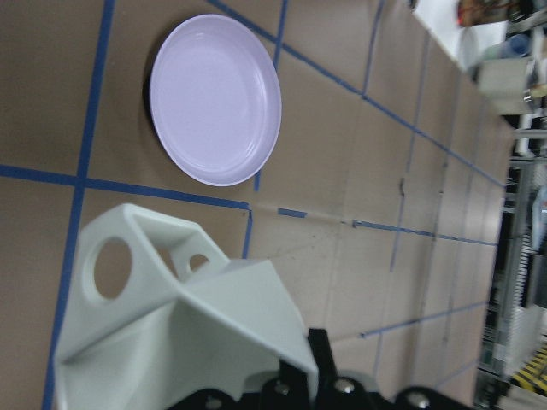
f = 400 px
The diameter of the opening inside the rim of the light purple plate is 7.5 in.
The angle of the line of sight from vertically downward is 48 degrees.
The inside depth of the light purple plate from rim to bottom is 0.6 in.
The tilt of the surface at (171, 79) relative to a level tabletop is 5 degrees.
